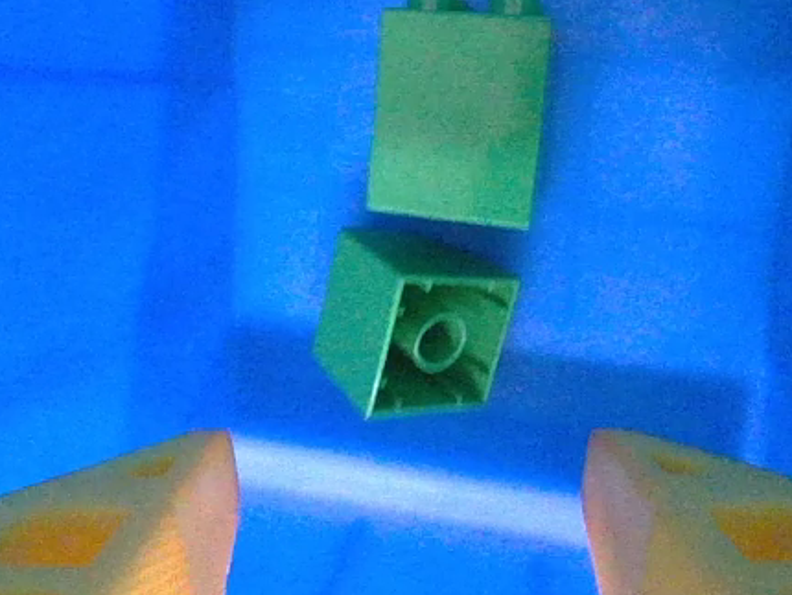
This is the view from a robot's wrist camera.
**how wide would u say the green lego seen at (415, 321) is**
roughly 4.1 cm

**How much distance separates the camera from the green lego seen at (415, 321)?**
roughly 15.3 cm

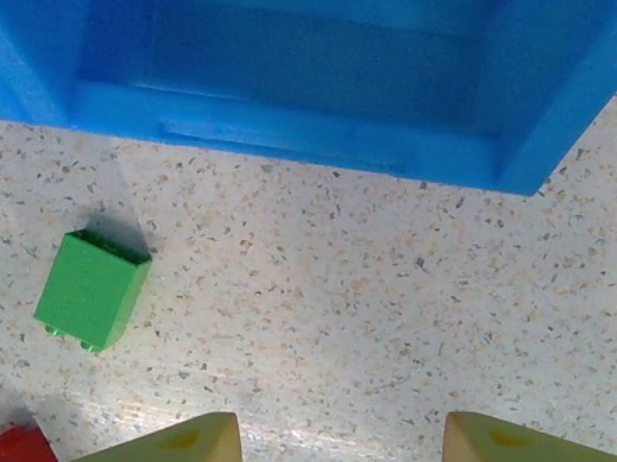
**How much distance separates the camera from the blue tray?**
roughly 20.5 cm

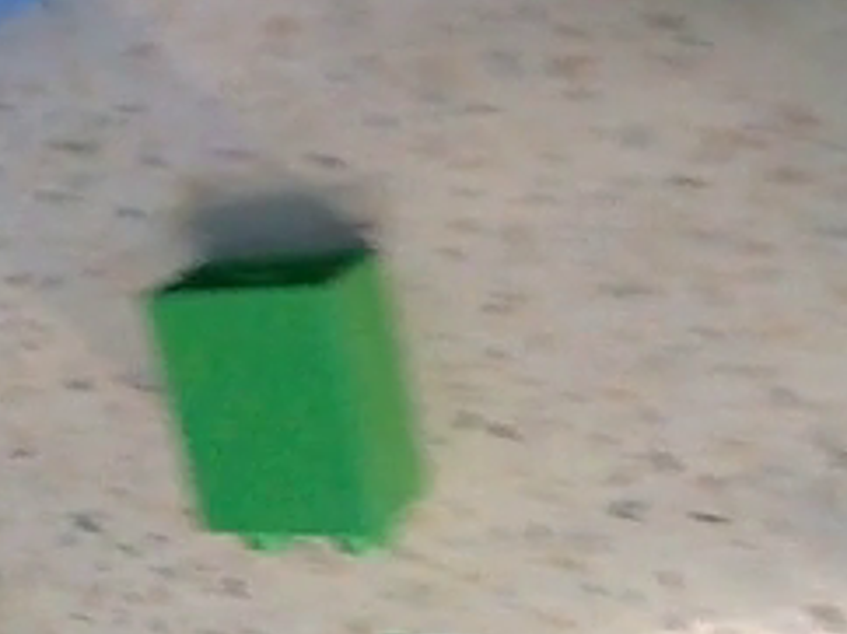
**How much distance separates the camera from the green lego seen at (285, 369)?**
roughly 19.0 cm

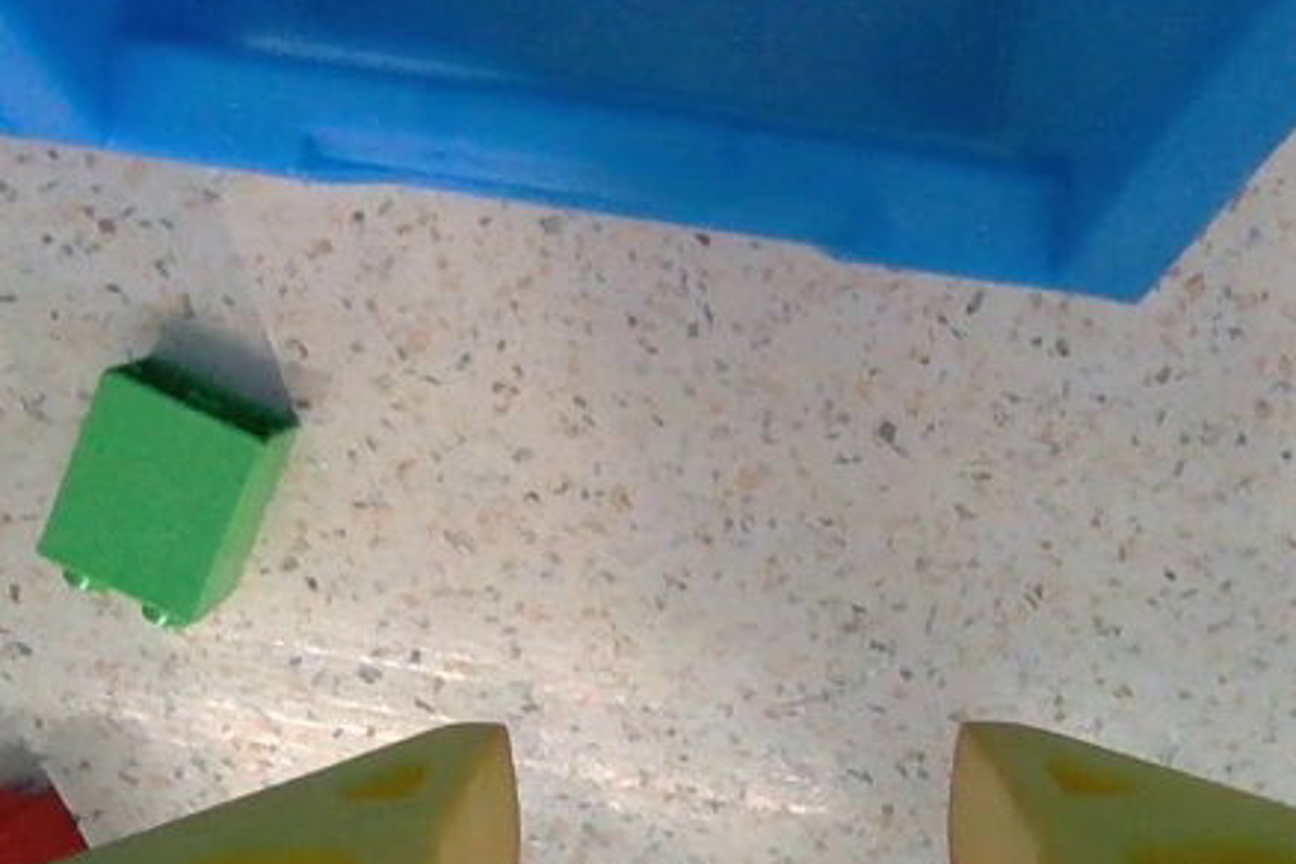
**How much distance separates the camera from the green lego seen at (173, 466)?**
roughly 20.4 cm

